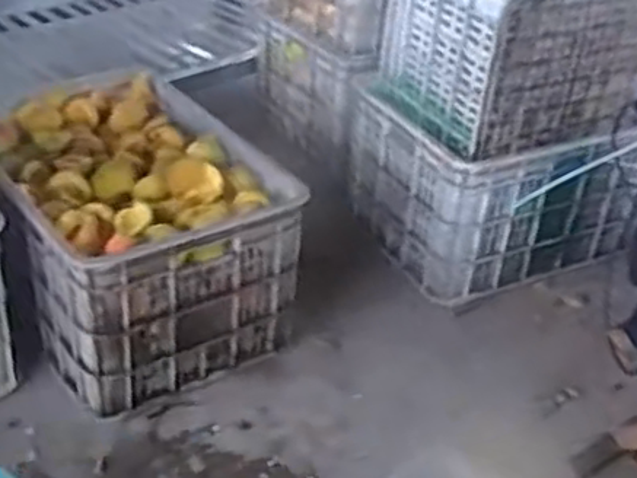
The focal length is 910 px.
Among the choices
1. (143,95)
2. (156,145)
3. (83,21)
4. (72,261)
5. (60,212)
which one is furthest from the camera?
(83,21)

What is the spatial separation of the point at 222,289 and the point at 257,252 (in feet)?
0.245

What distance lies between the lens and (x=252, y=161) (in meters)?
1.381

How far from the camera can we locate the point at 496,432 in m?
1.317

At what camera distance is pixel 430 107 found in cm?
156.0

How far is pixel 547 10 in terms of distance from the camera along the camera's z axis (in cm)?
140.3

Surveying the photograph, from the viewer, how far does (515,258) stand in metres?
1.604

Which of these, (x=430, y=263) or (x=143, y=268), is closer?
(x=143, y=268)

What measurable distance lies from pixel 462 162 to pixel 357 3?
1.375ft

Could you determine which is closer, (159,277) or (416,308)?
(159,277)

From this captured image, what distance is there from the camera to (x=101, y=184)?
4.489 ft

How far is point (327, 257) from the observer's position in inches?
64.99

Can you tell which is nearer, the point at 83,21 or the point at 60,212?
the point at 60,212

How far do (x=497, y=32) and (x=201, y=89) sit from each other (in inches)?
33.91

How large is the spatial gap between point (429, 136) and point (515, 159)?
154mm

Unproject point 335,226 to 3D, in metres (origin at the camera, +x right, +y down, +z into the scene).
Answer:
(0.033, -0.023, 1.691)

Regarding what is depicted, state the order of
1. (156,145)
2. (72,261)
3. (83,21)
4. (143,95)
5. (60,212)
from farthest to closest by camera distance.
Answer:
1. (83,21)
2. (143,95)
3. (156,145)
4. (60,212)
5. (72,261)

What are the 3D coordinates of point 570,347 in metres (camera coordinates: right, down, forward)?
(0.406, 0.175, 1.465)

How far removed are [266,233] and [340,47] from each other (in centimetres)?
63.7

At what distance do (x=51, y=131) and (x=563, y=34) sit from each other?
83.4 cm

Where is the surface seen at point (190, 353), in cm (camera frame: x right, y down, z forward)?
(-18.8, 16.8, 132.3)

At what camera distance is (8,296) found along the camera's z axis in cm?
128.8

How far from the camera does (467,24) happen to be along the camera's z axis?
4.714ft
